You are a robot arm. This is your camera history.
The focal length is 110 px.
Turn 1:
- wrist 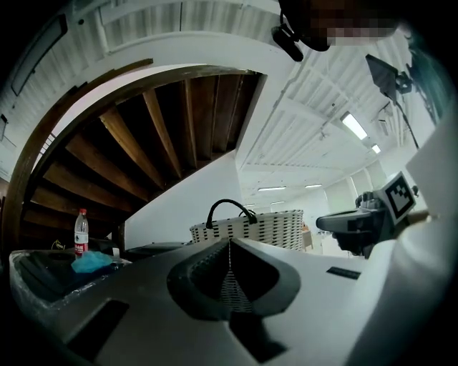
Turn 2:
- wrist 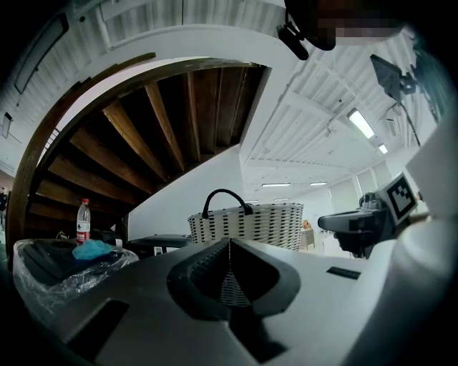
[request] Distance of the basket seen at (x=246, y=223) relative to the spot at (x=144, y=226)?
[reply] 1676 millimeters
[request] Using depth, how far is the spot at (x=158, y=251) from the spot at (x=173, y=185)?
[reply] 922 millimeters
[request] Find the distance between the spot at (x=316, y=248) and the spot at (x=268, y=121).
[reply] 4409 millimeters
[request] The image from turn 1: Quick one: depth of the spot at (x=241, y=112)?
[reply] 1225 millimeters
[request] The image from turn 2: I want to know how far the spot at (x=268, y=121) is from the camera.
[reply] 1234 millimeters
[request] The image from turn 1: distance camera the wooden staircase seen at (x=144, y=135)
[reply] 696 millimeters
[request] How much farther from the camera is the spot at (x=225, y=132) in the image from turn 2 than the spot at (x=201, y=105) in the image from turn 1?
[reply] 589 millimeters
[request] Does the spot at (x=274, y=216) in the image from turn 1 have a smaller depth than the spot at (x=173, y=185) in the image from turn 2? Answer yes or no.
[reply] Yes
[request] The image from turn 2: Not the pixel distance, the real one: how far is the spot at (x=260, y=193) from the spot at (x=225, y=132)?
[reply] 3444 millimeters
